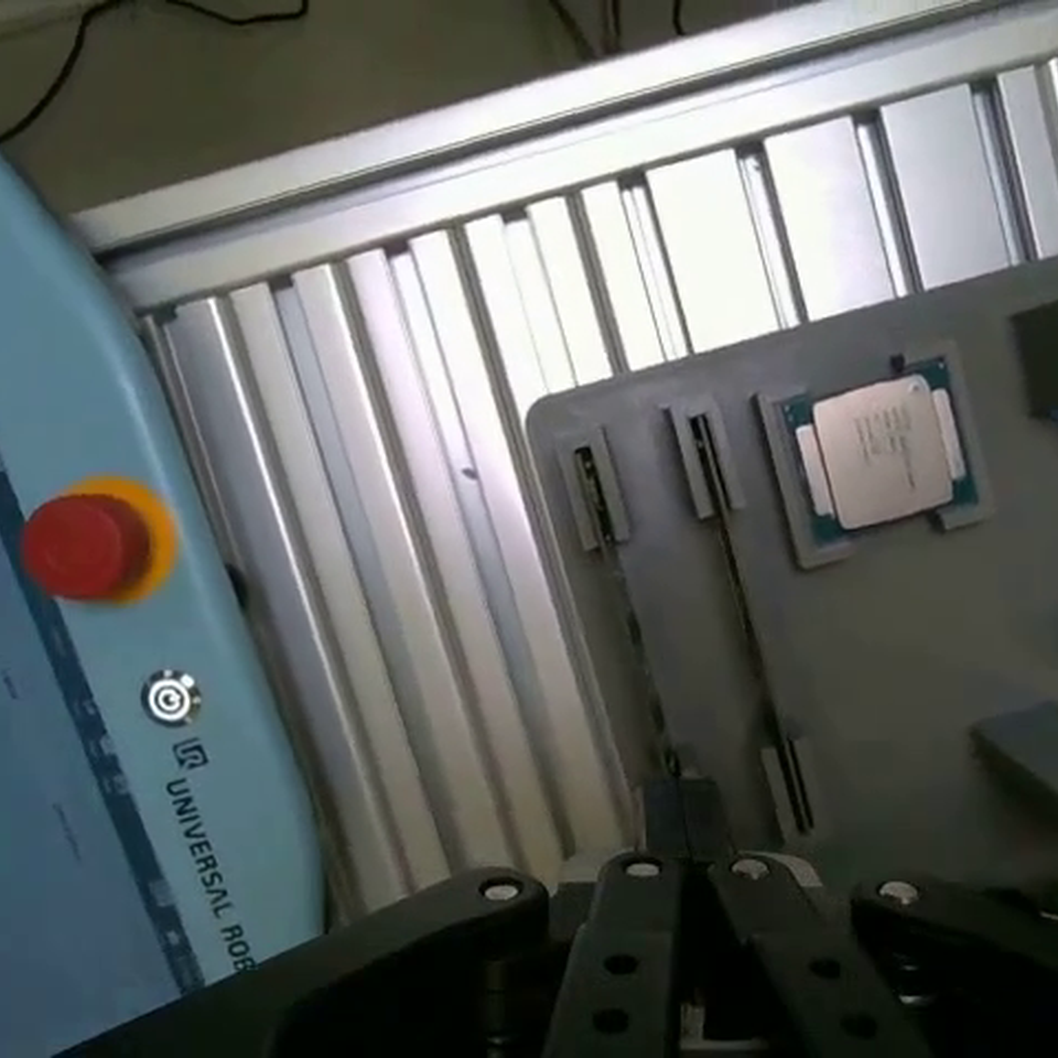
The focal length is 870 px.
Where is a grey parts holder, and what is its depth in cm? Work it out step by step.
Pixel: (926, 633)
Opposite edges: (826, 320), (972, 872)
Span in the image = √((972 − 826)² + (872 − 320)²) = 571 px
True span ≈ 19.4 cm
Distance from the camera = focal length × true span / span in the image = 870 × 19.4 / 571 = 29.6 cm
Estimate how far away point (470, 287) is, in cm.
28.6
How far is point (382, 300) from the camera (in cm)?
28.6
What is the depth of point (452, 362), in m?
0.288
